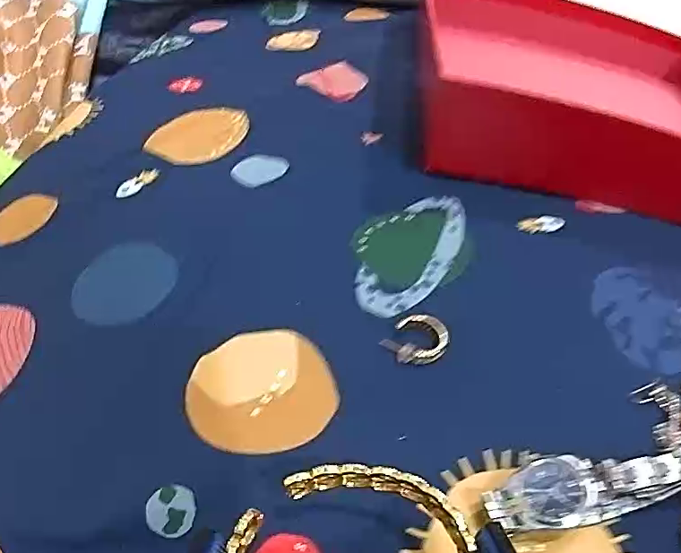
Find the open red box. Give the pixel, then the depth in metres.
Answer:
[598, 116], 0.214 metres

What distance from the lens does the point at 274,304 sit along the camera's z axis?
0.190 metres

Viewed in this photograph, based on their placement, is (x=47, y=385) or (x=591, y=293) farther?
(x=591, y=293)

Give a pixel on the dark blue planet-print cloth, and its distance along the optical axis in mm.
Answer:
(132, 367), 168 mm

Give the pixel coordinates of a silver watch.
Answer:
(589, 488)

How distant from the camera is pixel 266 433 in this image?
154 millimetres

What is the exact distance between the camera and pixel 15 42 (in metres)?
0.344

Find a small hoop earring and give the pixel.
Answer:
(423,340)

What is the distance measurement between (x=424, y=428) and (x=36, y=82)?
35.2cm

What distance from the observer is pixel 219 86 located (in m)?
0.314

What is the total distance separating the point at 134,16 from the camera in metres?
0.461

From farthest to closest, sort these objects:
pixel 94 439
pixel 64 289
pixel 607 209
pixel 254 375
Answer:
pixel 607 209
pixel 64 289
pixel 254 375
pixel 94 439

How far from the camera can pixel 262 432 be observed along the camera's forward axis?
15.4 centimetres

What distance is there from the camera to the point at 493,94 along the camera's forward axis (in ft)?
0.708

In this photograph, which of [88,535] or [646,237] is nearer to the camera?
[88,535]

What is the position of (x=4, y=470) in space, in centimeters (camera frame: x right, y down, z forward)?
(-10.3, 5.4, 13.8)

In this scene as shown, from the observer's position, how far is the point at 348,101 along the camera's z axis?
0.302 meters

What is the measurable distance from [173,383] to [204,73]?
9.35 inches

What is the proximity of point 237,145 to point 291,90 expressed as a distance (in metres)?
0.068

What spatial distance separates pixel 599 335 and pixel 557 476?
0.071 m

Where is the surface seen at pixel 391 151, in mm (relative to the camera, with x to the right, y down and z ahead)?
(24, -62, 265)
